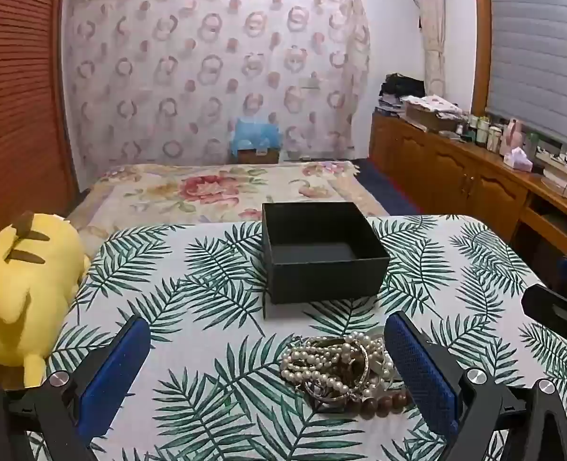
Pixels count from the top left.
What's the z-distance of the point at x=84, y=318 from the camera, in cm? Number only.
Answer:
26
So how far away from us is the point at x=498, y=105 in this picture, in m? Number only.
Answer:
1.46
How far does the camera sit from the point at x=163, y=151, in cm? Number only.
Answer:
201
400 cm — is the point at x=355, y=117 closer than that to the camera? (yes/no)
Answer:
yes
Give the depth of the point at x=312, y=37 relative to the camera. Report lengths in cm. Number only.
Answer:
183
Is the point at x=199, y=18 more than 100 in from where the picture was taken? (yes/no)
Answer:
no
